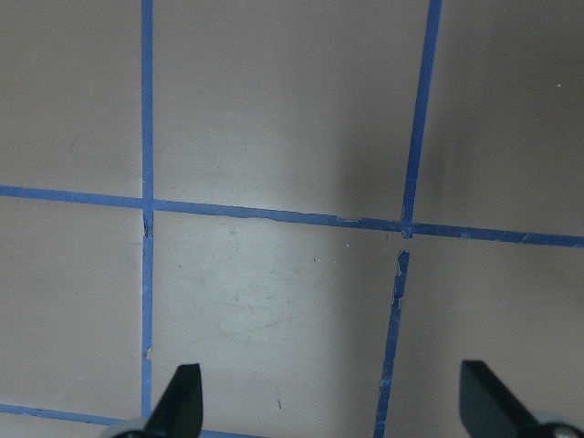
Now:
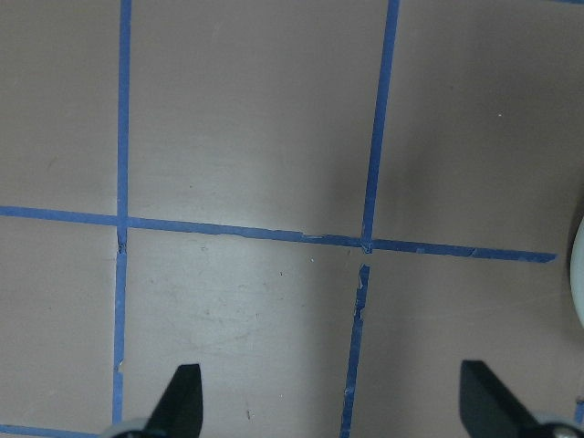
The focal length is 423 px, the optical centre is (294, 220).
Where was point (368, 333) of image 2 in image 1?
[406, 323]
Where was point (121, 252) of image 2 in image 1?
[148, 236]
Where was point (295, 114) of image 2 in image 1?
[330, 87]
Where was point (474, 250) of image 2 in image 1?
[525, 235]
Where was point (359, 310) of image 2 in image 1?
[397, 299]
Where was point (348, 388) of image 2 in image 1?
[384, 379]
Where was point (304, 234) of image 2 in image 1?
[339, 218]
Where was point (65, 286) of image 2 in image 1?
[91, 271]
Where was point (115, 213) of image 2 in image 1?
[140, 196]
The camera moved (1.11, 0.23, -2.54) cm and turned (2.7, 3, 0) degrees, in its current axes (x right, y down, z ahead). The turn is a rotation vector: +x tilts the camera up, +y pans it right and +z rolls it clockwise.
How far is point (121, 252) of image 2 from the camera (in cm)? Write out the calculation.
In image 1: (148, 236)
Lens distortion: small
With the camera's turn undone = (148, 236) rotated by (-2.7, -3, 0) degrees = (122, 257)
Disparity in y = 257 − 252 = 5 px, too small to triangulate
Estimated depth ≈ 41.6 cm
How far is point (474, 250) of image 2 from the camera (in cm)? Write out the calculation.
In image 1: (525, 235)
Lens distortion: small
With the camera's turn undone = (525, 235) rotated by (-2.7, -3, 0) degrees = (498, 254)
Disparity in x = 498 − 474 = 24 px
Pixels from centre = 498 − 294 = 204 px
Depth = (focal length × move right − pixels from centre × move ahead) ÷ disparity = (423 × 1.11 − 204 × (-2.54)) ÷ 24 = (469.53 − (-518.16)) ÷ 24 = 987.69 ÷ 24 = 41.2 cm
